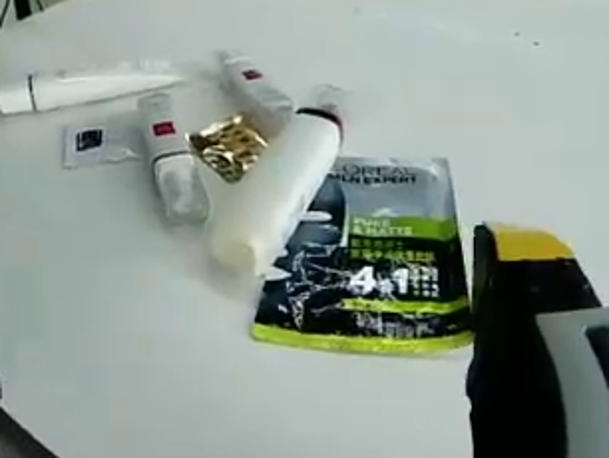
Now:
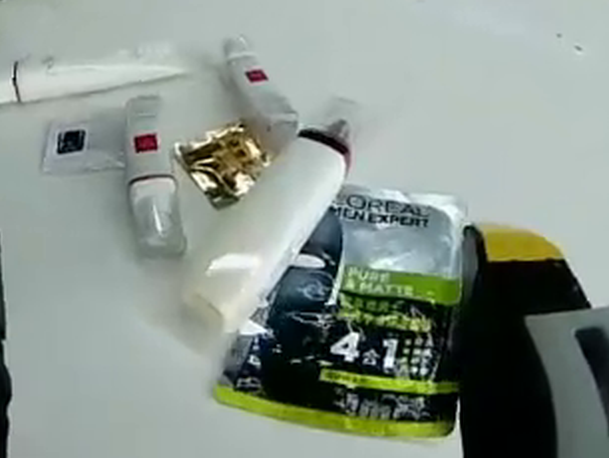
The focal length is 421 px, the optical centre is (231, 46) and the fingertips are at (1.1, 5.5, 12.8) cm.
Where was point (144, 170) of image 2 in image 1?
[165, 149]
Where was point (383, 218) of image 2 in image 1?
[376, 179]
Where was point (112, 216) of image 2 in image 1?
[135, 196]
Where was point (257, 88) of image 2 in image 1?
[254, 84]
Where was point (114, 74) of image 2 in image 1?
[121, 83]
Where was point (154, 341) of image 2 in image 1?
[186, 291]
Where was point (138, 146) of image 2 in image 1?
[157, 131]
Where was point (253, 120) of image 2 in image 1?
[253, 111]
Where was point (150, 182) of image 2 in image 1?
[172, 158]
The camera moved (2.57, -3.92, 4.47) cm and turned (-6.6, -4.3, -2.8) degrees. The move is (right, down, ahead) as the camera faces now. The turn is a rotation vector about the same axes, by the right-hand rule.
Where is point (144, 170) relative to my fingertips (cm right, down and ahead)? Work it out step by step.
In image 1: (165, 149)
Lens distortion: small
Without the rotation = (165, 149) rotated by (6.6, 4.3, 2.8) degrees = (194, 96)
Parallax in y = 96 - 170 = -74 px
Pixels from centre = 96 - 46 = 50 px
Depth = (focal length · move down - pixels from centre · move ahead) / parallax = (421 · (-3.92) - 50 · 4.47) / (-74) = (-1650.32 - 223.5) / (-74) = -1873.82 / (-74) = 25.3 cm
Right of the camera ≈ -5.5 cm
Down from the camera ≈ 7.8 cm
From the fingertips = (right, down, depth) - fingertips = (-5.5, 7.8, 25.3) - (1.1, 5.5, 12.8) = (-6.6, 2.3, 12.5) cm
Between the fingers? no
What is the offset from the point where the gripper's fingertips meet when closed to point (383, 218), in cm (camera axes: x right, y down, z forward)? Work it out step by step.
In image 1: (376, 179)
Lens distortion: too large to triangulate
Depth by eye ≈ 23.4 cm
Right of the camera ≈ 9.4 cm
Down from the camera ≈ 10.7 cm
From the fingertips = (right, down, depth) - fingertips = (9.4, 10.7, 23.4) - (1.1, 5.5, 12.8) = (8.3, 5.2, 10.6) cm
Between the fingers? no
